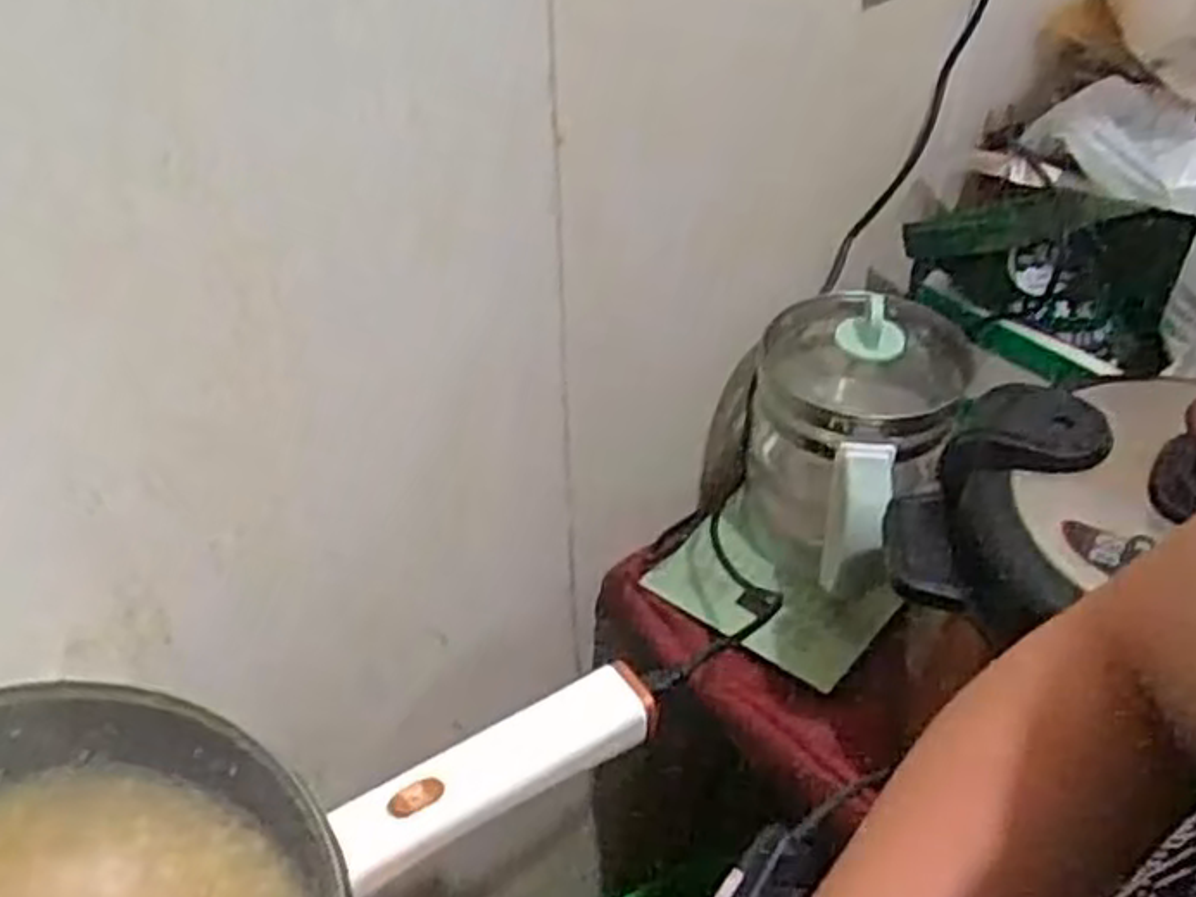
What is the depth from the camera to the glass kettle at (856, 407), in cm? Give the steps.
Edges: (956, 328), (758, 545)
Real size across the view ≈ 21.7 cm
Size in the image = sqrt((956 - 758)^2 + (545 - 328)^2) = 294 px
Focal length ≈ 1150 px
Depth = focal length * real size / size in the image = 1150 * 21.7 / 294 = 84.9 cm
